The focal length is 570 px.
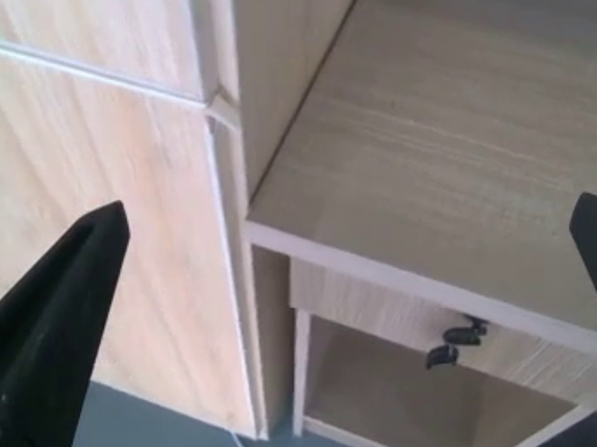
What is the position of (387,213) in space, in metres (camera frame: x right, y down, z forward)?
(0.059, -0.006, 0.377)

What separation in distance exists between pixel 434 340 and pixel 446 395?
0.461m

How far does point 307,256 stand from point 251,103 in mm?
112

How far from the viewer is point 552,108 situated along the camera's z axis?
44.1 centimetres

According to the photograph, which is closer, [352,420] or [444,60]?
[444,60]

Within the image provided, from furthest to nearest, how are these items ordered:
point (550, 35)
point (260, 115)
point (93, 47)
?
point (550, 35) > point (260, 115) > point (93, 47)

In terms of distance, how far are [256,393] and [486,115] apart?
419mm

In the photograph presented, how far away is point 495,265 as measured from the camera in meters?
0.358

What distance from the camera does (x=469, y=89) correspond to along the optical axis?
1.471 ft

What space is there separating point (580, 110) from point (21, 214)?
44.3 centimetres

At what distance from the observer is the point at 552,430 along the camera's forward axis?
54.5 cm

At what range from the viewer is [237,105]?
301 mm

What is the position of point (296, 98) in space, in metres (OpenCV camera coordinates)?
(0.000, -0.088, 0.414)

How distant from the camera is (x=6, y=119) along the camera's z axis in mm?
352

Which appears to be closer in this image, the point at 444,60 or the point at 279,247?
the point at 279,247

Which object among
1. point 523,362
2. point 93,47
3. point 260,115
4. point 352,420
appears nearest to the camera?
point 93,47

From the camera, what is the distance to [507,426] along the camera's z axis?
2.232ft

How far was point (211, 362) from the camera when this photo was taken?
606 mm

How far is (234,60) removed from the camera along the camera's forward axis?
10.89 inches

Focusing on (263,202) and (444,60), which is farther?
(444,60)

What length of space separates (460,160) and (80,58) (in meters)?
0.254

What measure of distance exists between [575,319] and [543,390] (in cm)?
13.4

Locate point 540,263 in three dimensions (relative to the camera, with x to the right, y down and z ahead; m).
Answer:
(0.152, 0.026, 0.361)
